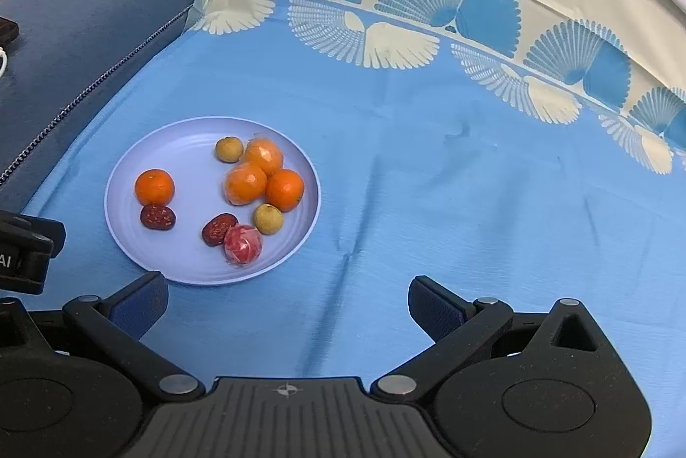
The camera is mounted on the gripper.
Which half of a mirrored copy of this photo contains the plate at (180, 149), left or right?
Right

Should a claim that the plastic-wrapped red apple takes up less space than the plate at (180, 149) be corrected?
No

